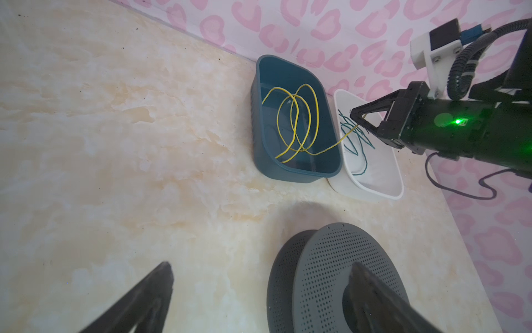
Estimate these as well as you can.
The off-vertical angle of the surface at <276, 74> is 8 degrees.
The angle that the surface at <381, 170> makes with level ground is 84 degrees.
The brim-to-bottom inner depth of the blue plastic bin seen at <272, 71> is 2.5 inches.
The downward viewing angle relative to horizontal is 53 degrees.
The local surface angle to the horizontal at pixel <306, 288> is 1 degree.
